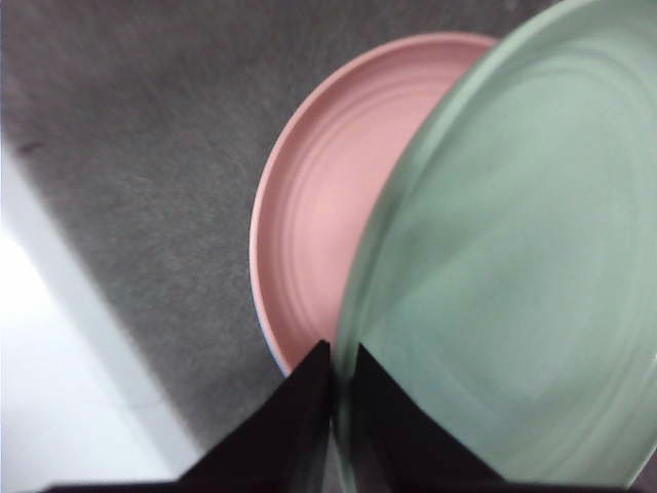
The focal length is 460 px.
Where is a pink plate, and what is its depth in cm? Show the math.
Pixel: (329, 196)
Edges: (260, 324), (415, 36)
Apparent span = √((415 − 260)² + (324 − 36)²) = 327 px
Real span ≈ 14.8 cm
Distance from the camera = focal length × real span / apparent span = 460 × 14.8 / 327 = 20.8 cm
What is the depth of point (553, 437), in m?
0.188
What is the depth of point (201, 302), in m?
0.226
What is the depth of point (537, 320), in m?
0.169
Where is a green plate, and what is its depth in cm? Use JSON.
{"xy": [513, 278], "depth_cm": 15.8}
